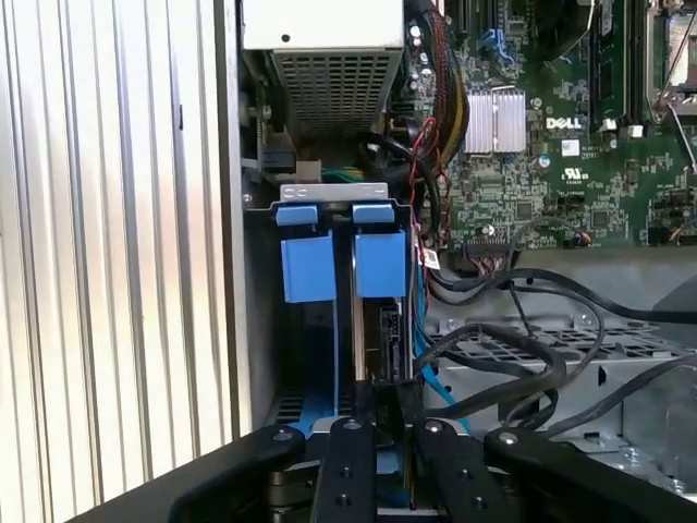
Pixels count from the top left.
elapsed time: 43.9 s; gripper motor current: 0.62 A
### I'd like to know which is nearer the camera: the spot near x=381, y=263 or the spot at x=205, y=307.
spot near x=381, y=263

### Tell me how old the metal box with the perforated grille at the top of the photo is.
I can't tell the age of that metal box from a photo.

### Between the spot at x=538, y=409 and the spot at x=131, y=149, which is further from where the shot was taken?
spot at x=131, y=149

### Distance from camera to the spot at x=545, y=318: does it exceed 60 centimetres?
Nope

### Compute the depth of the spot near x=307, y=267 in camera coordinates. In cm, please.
17.7

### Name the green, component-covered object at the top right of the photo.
a computer circuit board

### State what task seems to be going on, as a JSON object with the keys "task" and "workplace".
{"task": "working on the drive bay with a gripper", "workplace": "inside an open desktop computer"}

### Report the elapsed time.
The elapsed time is 43.9 s.

